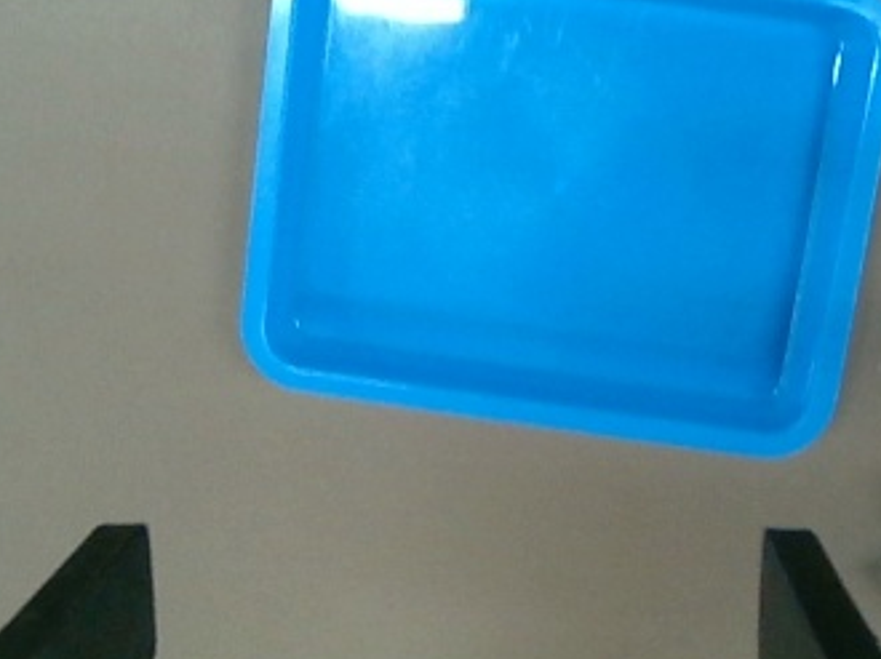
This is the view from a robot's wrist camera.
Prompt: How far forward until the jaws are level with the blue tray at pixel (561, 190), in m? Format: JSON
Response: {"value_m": 0.428}

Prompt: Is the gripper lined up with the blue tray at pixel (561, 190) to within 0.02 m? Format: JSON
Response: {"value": false}

